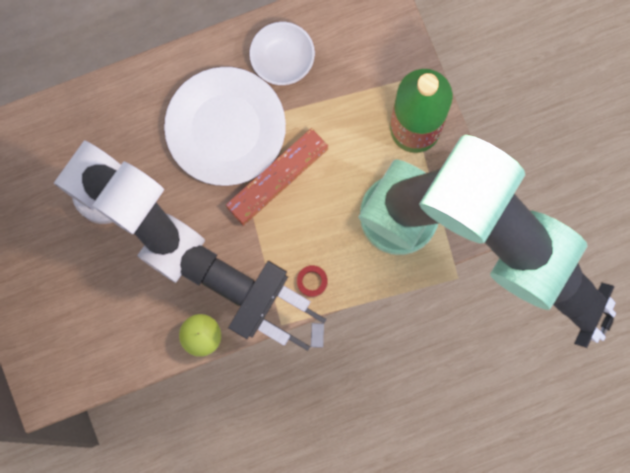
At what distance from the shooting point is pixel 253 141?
262.8 centimetres

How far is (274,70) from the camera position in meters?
2.646

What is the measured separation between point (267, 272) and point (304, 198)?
0.199 metres

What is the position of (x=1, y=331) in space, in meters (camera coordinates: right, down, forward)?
(-0.527, 0.160, 2.585)

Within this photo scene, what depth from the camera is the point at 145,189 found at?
2.325m

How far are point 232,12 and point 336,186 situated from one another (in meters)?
0.678

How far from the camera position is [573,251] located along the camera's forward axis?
7.352ft

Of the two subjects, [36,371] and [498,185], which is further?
[36,371]

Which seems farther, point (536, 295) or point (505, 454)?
point (505, 454)

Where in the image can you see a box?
(277, 176)

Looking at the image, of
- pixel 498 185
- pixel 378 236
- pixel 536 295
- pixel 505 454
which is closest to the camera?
pixel 498 185

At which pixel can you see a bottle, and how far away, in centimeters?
(420, 109), 237.4 centimeters

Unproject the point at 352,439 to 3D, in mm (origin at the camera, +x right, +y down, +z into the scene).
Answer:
(84, 447, 3399)

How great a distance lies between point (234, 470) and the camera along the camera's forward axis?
11.121 ft

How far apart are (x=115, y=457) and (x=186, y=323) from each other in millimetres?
955

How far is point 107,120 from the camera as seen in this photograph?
263.8cm

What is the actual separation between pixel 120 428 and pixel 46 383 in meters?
0.851

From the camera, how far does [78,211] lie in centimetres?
261.5

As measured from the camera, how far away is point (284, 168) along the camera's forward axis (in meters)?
2.588
